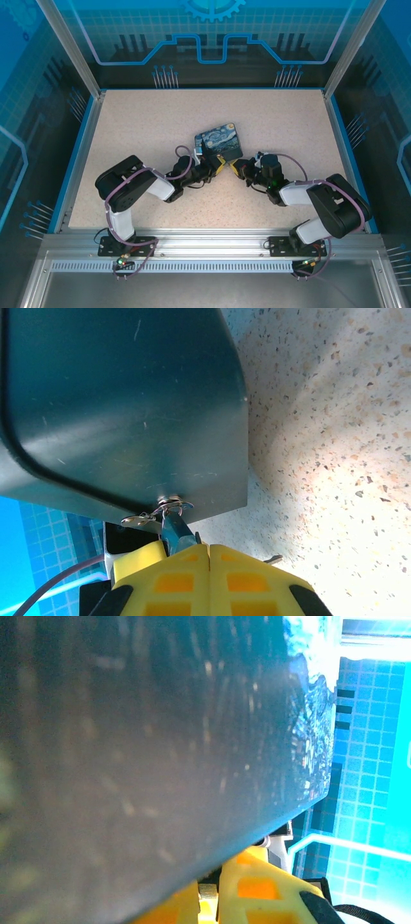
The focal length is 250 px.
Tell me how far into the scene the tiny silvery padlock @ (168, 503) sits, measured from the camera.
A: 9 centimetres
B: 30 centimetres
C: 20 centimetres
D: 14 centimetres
D
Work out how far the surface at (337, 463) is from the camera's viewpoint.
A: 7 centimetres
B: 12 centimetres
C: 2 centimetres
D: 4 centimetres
B
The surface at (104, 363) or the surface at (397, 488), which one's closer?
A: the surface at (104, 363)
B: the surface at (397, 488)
A
